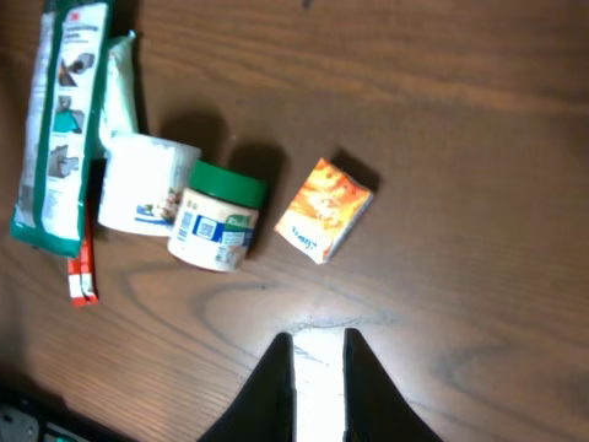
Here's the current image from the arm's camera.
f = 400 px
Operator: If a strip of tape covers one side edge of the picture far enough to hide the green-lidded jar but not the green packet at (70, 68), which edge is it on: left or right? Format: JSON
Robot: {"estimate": "right"}
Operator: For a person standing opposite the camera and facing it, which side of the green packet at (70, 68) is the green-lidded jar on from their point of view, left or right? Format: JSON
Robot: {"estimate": "left"}
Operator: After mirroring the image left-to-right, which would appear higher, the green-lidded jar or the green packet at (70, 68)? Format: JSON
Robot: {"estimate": "the green packet"}
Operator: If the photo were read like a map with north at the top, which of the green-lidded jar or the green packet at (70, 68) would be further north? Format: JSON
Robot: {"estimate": "the green packet"}
